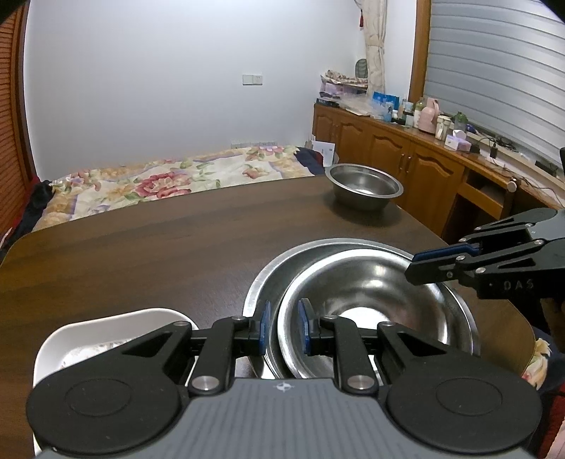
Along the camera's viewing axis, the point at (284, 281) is 18.3 centimeters out.
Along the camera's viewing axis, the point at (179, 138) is 178.7 centimeters out.
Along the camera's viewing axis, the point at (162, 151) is 178.9 centimeters out.
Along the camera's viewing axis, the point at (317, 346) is 9.8 centimeters out.
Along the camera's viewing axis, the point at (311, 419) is 4.8 centimeters out.
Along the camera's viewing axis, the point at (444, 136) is 122.4 centimeters out.
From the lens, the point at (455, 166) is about 103.1 centimeters away.
